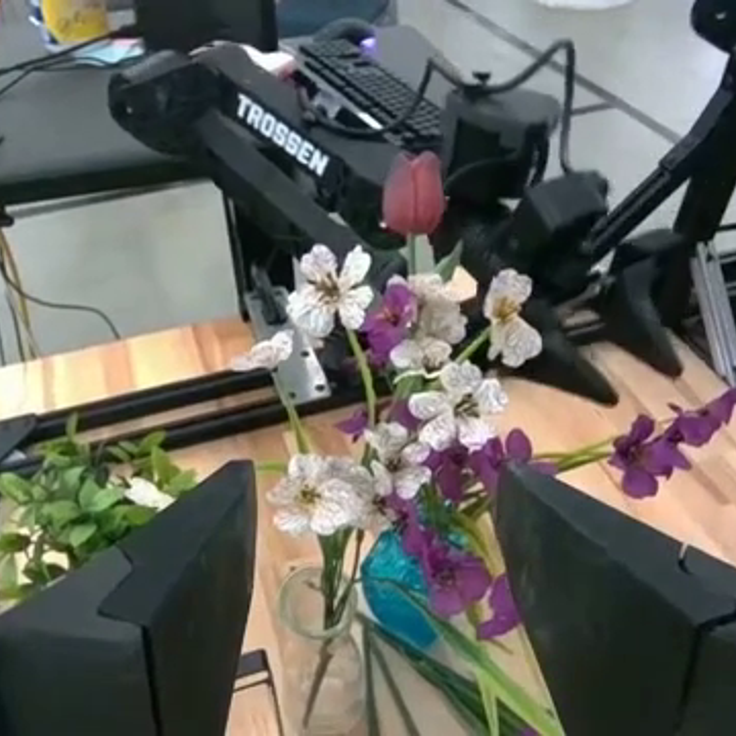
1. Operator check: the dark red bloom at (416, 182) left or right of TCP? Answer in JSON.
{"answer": "right"}
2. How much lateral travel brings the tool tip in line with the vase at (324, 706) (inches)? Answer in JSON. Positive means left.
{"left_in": 0.3}
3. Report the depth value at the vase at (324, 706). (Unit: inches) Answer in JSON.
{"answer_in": 18.5}
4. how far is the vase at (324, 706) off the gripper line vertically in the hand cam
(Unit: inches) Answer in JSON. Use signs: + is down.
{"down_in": 12.9}
